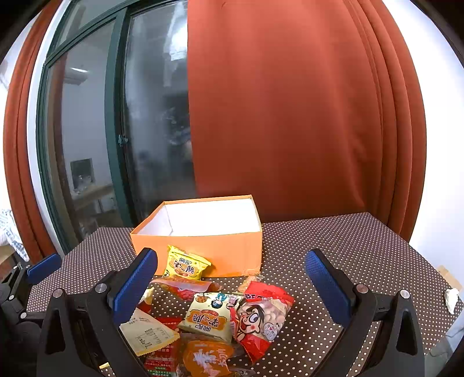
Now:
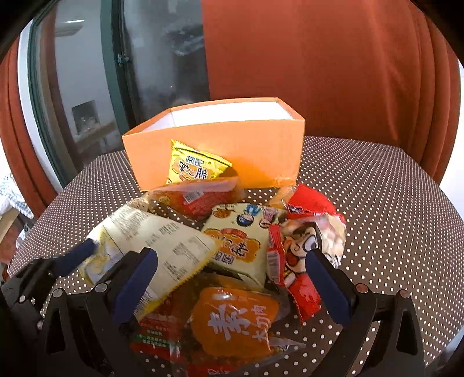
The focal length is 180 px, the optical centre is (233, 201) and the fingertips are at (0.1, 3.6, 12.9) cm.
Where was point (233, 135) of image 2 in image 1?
[211, 245]
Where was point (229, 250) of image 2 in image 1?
[207, 323]
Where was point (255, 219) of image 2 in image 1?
[223, 303]
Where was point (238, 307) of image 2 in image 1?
[209, 350]
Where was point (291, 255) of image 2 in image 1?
[242, 324]
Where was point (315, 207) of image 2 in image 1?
[264, 293]
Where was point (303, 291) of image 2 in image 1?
[250, 342]
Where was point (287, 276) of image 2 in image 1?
[239, 335]
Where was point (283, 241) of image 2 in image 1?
[240, 316]
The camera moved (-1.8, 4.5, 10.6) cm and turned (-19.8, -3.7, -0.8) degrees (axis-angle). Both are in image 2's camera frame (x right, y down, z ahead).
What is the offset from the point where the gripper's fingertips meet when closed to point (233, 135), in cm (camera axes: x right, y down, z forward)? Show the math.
Match in image 1: (211, 245)
Lens distortion: too large to triangulate
Depth: about 20.2 cm
Right of the camera: about 0.0 cm
Down from the camera: about -7.8 cm
From the fingertips = (right, down, depth) - fingertips = (0.0, -7.8, 20.2) - (0.1, 3.6, 12.9) = (-0.1, -11.4, 7.3) cm
Between the fingers? no
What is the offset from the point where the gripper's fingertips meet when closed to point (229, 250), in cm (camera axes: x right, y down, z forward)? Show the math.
Match in image 1: (207, 323)
Lens distortion: too large to triangulate
Depth: about 15.4 cm
Right of the camera = (x - centre x) * depth / focal length = (229 - 233) * 15.4 / 180 = -0.3 cm
Down from the camera = (y - centre y) * depth / focal length = (250 - 201) * 15.4 / 180 = 4.2 cm
From the fingertips = (right, down, depth) - fingertips = (-0.3, 4.2, 15.4) - (0.1, 3.6, 12.9) = (-0.4, 0.6, 2.5) cm
Between the fingers? no
